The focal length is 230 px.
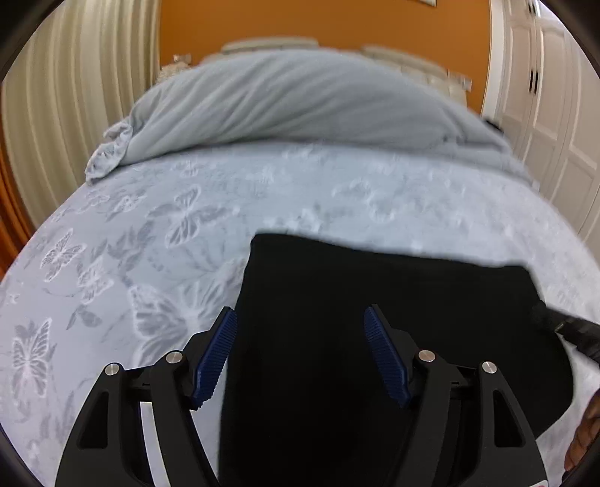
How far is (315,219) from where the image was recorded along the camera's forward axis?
32.0 centimetres

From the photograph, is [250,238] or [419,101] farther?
[419,101]

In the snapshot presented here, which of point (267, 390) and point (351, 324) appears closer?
point (267, 390)

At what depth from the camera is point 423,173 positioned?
499 mm

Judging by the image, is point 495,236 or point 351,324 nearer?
point 351,324

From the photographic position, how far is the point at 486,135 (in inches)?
25.39

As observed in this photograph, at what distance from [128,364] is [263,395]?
0.141 m

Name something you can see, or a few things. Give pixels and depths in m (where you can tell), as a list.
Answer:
- pale blue butterfly-print bedspread (168,232): 0.290 m
- orange wall (300,18)
- grey-blue duvet (300,100): 0.481 m
- black pants (375,299)

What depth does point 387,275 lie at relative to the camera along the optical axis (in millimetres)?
178

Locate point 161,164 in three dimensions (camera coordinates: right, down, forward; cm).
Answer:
(-35.5, -22.2, 48.4)

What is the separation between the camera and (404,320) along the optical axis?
15.3 centimetres

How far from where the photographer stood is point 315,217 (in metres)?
0.325

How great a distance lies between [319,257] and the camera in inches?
7.36

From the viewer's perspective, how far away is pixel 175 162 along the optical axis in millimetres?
492

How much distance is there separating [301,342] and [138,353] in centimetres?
15.5

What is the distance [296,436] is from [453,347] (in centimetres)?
12.4

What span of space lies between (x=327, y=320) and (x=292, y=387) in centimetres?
5.1

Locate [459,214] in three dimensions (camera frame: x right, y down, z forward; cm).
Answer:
(29.5, -7.0, 36.1)
